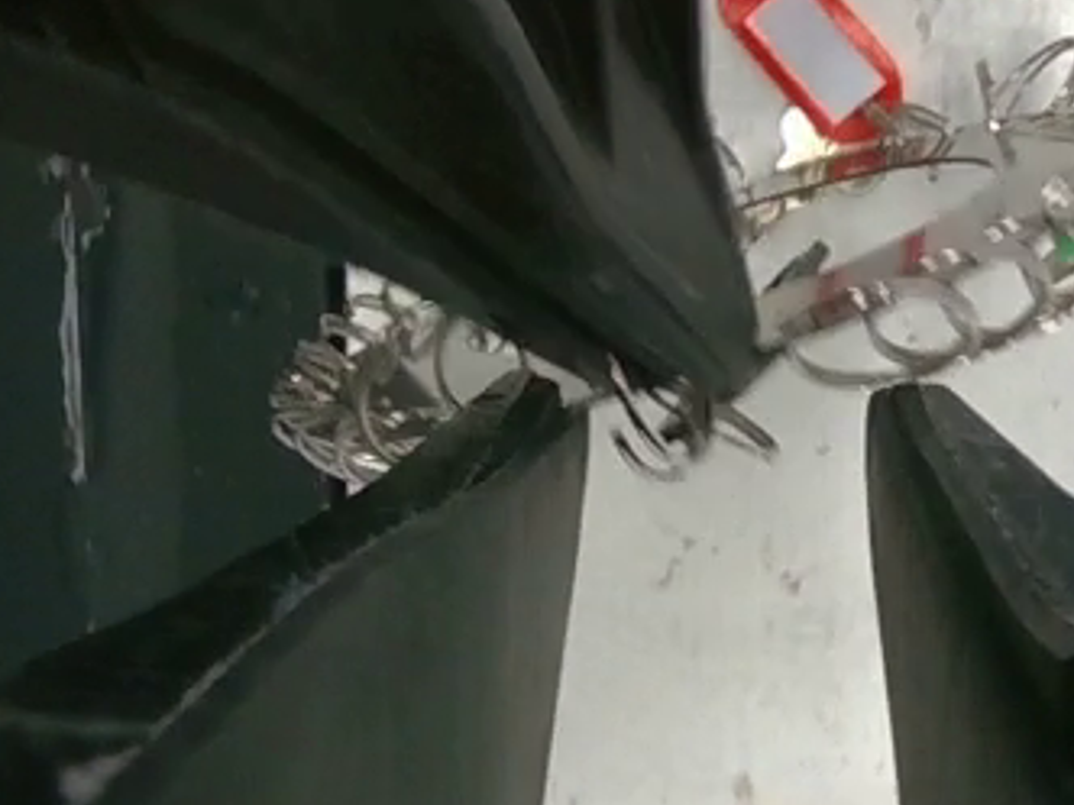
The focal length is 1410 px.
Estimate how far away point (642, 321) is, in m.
0.133
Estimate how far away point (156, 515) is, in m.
0.341
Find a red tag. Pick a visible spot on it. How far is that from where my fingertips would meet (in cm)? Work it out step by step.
Where the fingertips would meet: at (718, 406), depth ≈ 14.9 cm
Red tag: at (790, 17), depth ≈ 30.2 cm
Forward = object depth - fingertip depth = 30.2 - 14.9 = 15.3 cm
Right of the fingertips ≈ 1.2 cm
Down from the fingertips ≈ -6.4 cm
Total distance = √(forward² + right² + down²) = √(15.3² + 1.2² + (-6.4)²) = 16.6 cm
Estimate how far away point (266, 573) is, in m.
0.094
